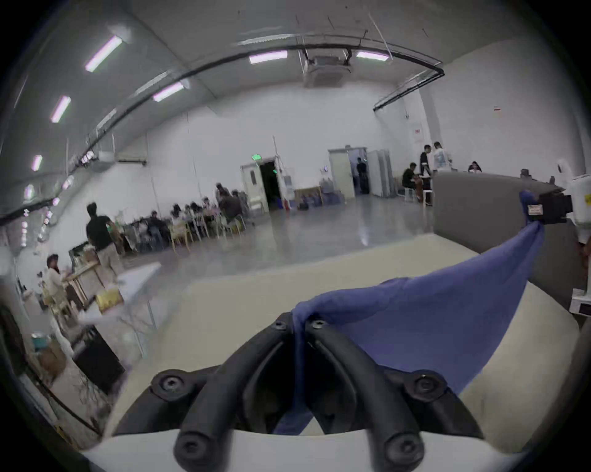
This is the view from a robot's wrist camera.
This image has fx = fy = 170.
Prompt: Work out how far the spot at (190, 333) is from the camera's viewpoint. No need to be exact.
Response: 66 centimetres.

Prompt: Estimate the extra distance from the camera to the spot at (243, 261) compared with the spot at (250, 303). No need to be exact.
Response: 194 centimetres.

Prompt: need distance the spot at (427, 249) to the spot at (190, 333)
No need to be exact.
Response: 149 centimetres.

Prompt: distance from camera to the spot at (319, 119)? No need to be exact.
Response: 592 centimetres.

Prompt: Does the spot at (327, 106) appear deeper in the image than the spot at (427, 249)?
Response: Yes.

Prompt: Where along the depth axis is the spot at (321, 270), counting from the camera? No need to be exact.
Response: 106 centimetres.

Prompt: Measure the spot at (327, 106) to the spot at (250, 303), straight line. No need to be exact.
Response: 760 centimetres.

